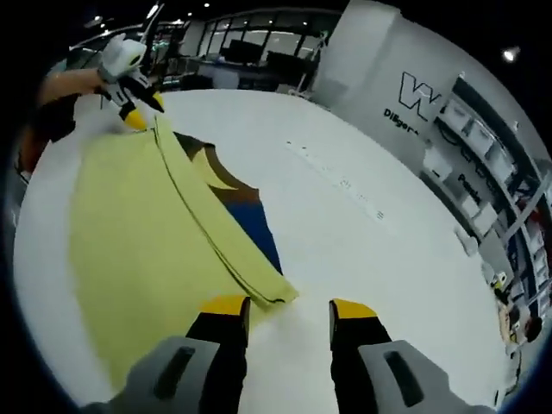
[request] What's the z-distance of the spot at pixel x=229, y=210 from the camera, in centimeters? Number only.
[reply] 18.4
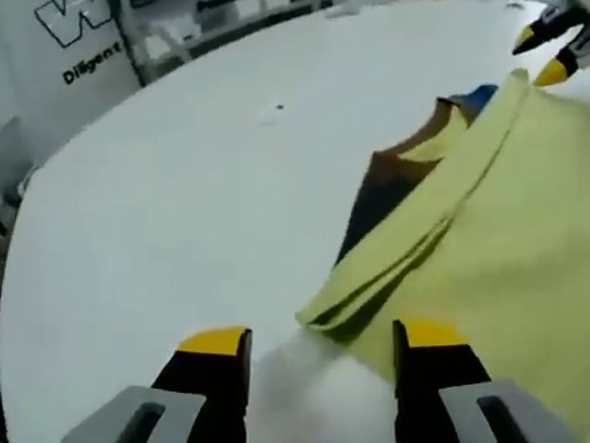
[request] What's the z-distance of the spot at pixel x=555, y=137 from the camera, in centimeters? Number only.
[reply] 16.9
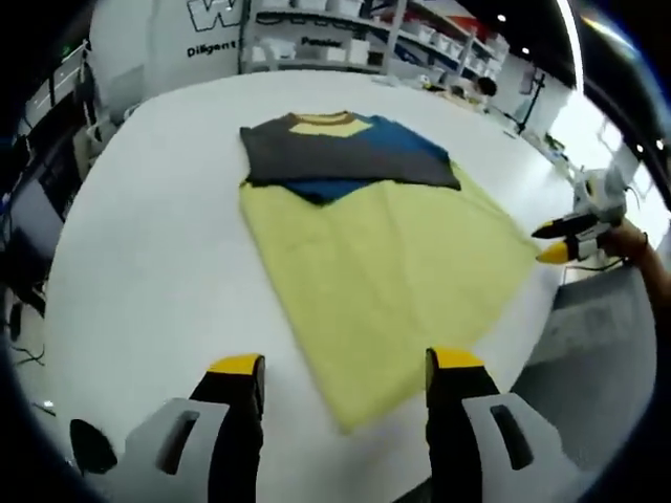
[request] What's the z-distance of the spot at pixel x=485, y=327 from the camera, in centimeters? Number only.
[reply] 16.6
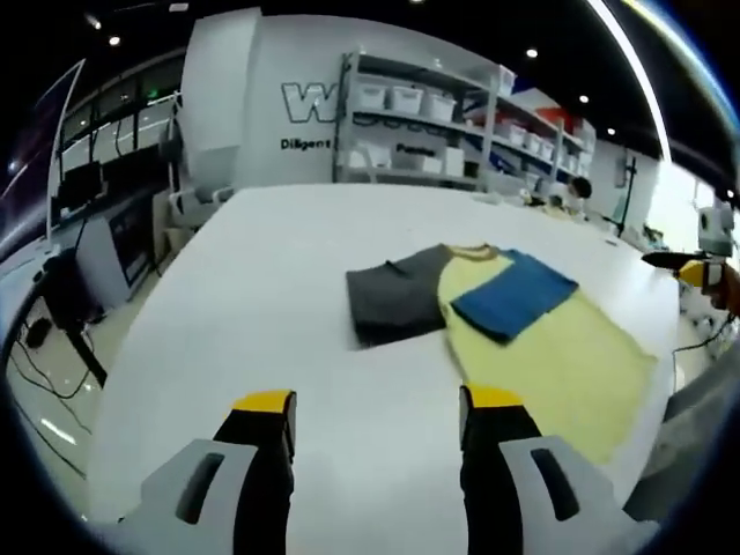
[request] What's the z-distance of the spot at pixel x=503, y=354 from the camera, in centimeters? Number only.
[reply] 22.7
